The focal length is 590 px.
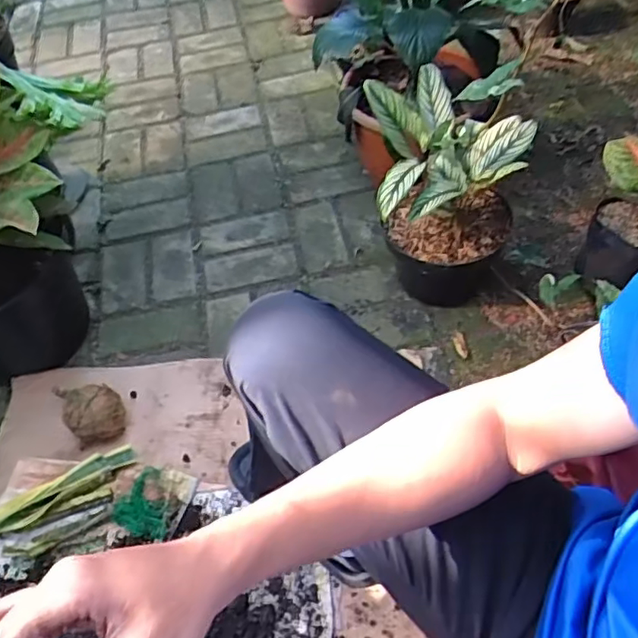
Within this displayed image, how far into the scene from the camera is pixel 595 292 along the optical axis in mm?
1012

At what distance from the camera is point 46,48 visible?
182.3 centimetres

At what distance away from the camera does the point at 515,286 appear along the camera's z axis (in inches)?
43.11

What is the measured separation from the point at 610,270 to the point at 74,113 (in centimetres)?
91.6

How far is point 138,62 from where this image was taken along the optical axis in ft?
5.757

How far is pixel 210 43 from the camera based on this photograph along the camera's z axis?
175.9 centimetres

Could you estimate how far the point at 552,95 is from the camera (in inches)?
55.76

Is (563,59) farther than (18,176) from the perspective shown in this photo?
Yes

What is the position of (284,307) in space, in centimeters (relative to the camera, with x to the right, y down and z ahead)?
(-2.8, -0.9, 47.3)

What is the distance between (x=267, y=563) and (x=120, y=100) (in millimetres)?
1535

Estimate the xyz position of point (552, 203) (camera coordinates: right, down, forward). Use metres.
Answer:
(0.483, -0.239, 1.227)

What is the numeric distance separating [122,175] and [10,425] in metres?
0.685

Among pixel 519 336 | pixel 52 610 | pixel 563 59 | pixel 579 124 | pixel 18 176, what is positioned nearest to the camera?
pixel 52 610

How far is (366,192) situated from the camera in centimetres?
128.3

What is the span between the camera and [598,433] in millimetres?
376

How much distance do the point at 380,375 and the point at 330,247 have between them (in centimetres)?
76.8

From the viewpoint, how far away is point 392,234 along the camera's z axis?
1018mm

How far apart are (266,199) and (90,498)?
720mm

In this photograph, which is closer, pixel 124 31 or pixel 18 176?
pixel 18 176

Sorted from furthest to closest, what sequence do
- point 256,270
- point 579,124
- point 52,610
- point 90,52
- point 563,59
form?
point 90,52 → point 563,59 → point 579,124 → point 256,270 → point 52,610

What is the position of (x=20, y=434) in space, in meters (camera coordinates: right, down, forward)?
(-0.504, 0.196, 1.003)

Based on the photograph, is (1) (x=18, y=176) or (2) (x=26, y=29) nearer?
(1) (x=18, y=176)

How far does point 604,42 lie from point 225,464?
1.421 metres
